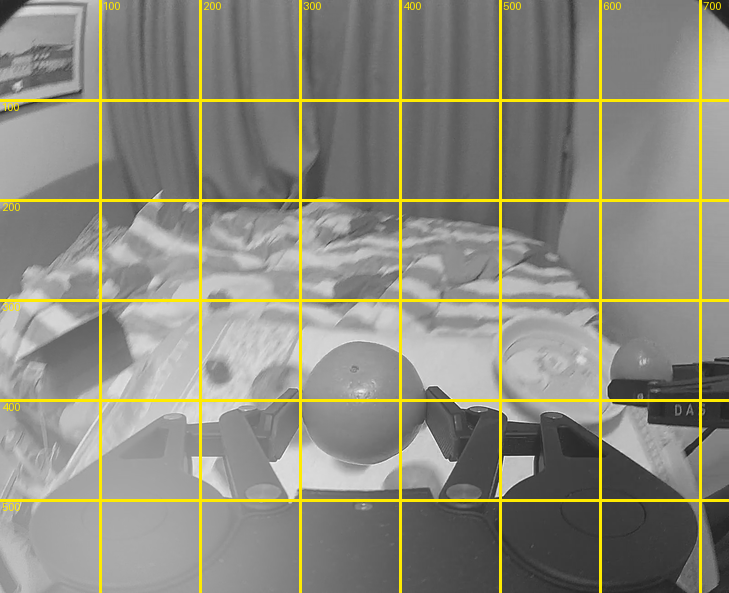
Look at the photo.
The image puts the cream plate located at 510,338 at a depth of 437 millimetres.
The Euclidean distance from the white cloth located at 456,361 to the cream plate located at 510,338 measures 87 millimetres.
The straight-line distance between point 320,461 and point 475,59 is 1482 millimetres.
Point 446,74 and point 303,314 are 1110 millimetres apart.
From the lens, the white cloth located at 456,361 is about 428 millimetres away.
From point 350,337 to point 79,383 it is 702 millimetres.
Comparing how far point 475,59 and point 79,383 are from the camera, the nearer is point 79,383.
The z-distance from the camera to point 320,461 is 308 millimetres.
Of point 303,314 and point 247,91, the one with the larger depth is point 247,91.
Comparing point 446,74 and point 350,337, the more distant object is point 446,74.
